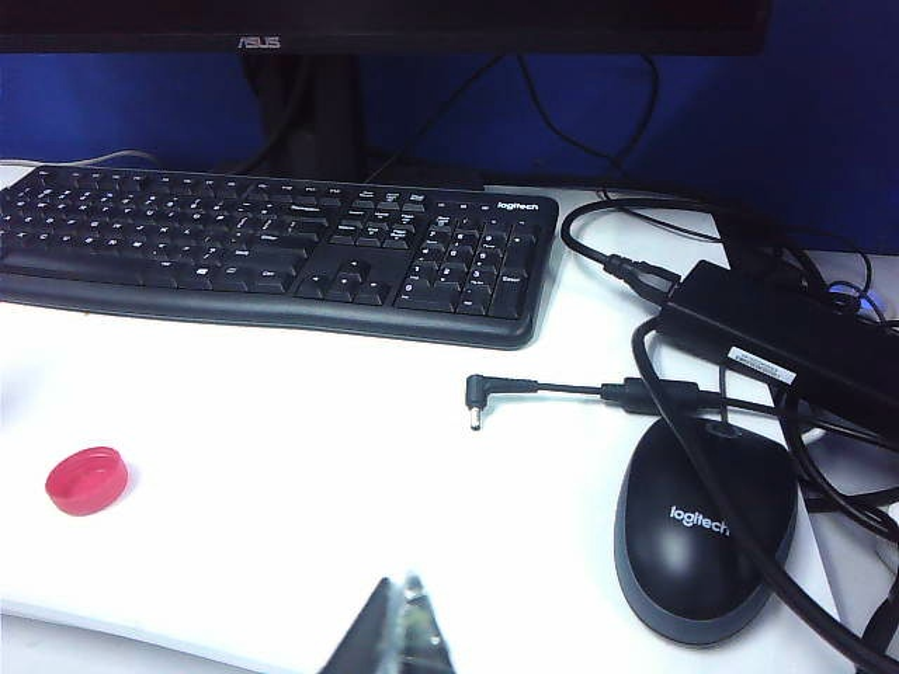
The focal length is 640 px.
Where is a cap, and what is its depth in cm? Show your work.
Location: (87, 479)
Opposite edges: (71, 456), (106, 508)
Apparent size = sqrt((106 - 71)^2 + (508 - 456)^2) = 63 px
Physical size: about 3.0 cm
Distance from the camera = focal length * physical size / apparent size = 640 * 3.0 / 63 = 30.5 cm
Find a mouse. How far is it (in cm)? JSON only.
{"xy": [701, 541], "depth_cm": 22.4}
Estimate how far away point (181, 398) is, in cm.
35.1
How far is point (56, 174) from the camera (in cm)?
53.5
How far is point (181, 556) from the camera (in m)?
0.27
